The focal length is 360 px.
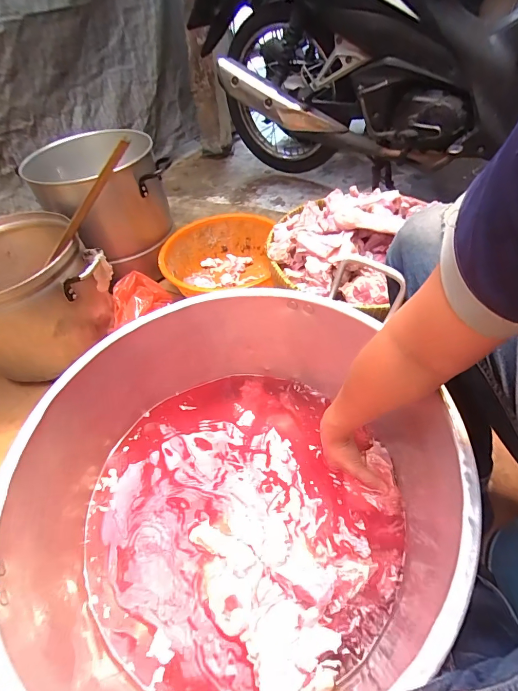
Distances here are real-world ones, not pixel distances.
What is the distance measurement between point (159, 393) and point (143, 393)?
30mm

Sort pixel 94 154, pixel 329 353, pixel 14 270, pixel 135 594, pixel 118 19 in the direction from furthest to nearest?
1. pixel 118 19
2. pixel 94 154
3. pixel 14 270
4. pixel 329 353
5. pixel 135 594

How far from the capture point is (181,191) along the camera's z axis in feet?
5.341

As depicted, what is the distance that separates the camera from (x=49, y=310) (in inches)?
29.76

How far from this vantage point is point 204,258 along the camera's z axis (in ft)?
3.806

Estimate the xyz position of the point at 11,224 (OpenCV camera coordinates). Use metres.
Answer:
(-0.625, -0.305, 0.903)

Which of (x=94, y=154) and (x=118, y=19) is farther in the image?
(x=118, y=19)

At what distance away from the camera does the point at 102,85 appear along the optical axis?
4.748ft

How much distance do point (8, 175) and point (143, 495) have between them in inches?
49.43

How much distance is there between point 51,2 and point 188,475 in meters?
1.614

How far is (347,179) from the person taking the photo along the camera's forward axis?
1.577 meters

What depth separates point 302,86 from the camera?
121.1cm

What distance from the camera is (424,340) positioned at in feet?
1.133

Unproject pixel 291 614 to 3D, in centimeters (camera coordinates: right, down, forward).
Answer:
(4.0, 33.3, 44.3)

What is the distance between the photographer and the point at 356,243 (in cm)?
68.3

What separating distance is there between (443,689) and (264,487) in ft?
1.087

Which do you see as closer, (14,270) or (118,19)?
(14,270)

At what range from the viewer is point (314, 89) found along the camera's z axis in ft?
3.902

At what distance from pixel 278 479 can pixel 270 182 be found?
144.9 centimetres

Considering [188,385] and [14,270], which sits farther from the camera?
[14,270]

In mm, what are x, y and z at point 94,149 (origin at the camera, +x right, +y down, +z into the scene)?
(-520, -619, 1134)

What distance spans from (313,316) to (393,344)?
224 mm

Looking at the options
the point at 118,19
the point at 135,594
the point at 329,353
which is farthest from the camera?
the point at 118,19
